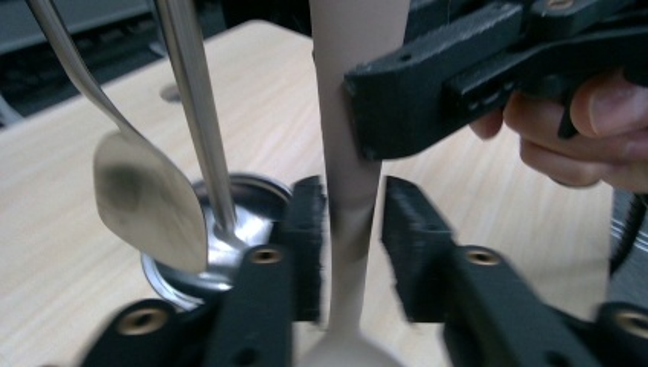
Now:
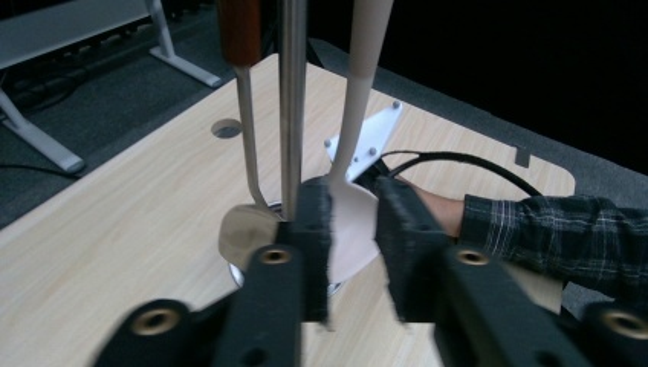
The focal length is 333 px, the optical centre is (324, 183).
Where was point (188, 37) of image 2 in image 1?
hidden
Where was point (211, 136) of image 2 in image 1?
[159, 100]
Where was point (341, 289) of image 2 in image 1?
hidden
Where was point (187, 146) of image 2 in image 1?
[127, 108]
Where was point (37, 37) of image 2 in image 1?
[28, 23]
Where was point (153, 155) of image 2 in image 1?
[82, 116]
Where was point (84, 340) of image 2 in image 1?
out of view
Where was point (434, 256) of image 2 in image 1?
on the gripper
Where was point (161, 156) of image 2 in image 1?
[91, 118]
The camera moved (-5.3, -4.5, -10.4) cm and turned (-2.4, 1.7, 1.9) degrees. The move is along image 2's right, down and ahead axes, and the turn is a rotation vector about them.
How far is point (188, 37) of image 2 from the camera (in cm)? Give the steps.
Match in image 1: hidden, so can't triangulate
Depth by eye: about 198.4 cm
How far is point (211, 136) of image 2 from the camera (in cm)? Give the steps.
Match in image 1: (159, 100)
Lens distortion: small
With the camera's turn undone = (159, 100) rotated by (2.4, -1.7, -1.9) degrees = (142, 89)
Parallax in x = 142 - 211 = -69 px
Pixels from centre = 142 - 324 = -182 px
Depth = (focal length * move right - pixels from centre * move ahead) / parallax = (333 * (-5.3) - (-182) * (-10.4)) / (-69) = (-1764.9 - 1892.8) / (-69) = -3657.7 / (-69) = 53.0 cm
